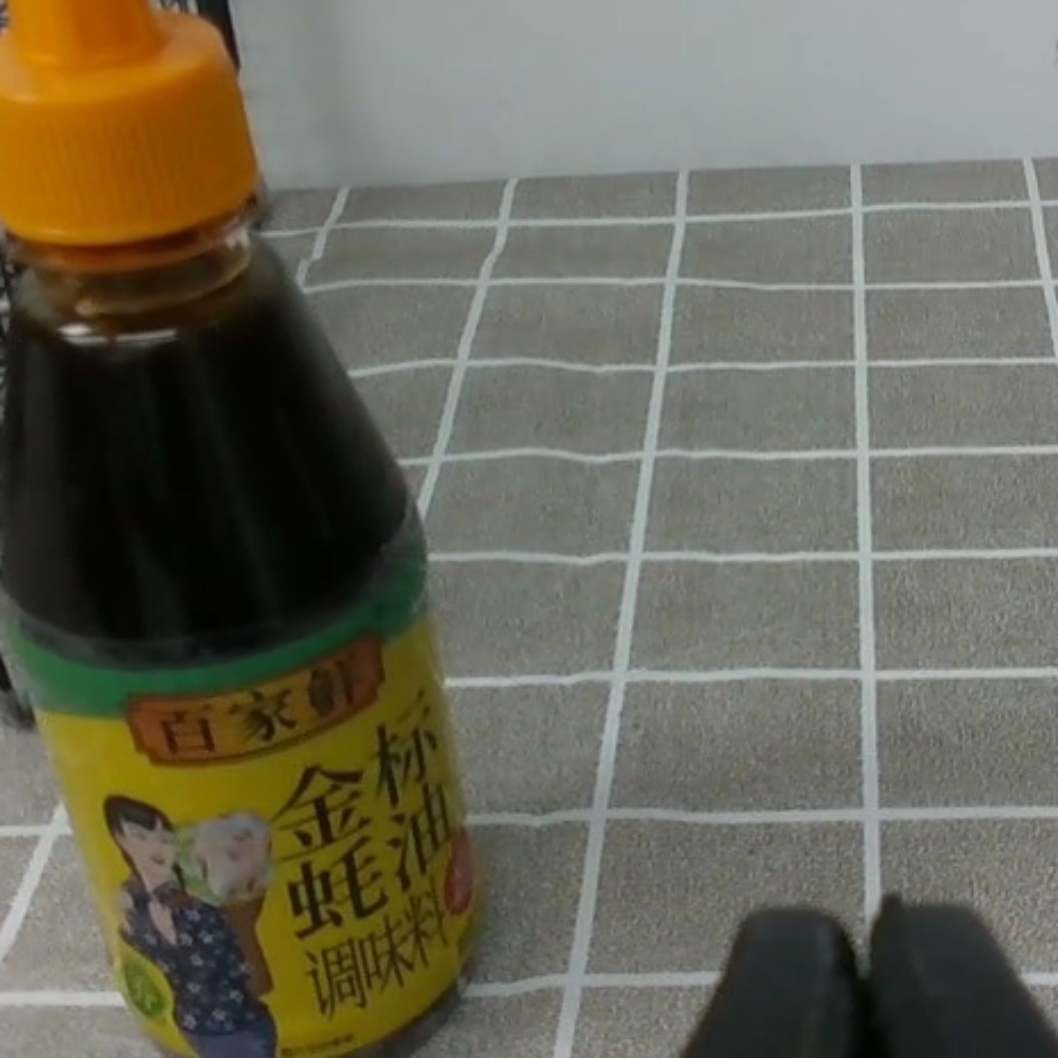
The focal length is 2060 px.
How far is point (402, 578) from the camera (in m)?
0.291
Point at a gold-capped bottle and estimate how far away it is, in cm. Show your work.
Position in the image: (208, 514)
Opposite edges: (0, 483), (371, 418)
Apparent size = √((371 − 0)² + (483 − 418)²) = 377 px
Actual size ≈ 4.8 cm
Depth = focal length × actual size ÷ apparent size = 2060 × 4.8 ÷ 377 = 26.2 cm
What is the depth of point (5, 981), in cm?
34.5
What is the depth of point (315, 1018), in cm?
31.0
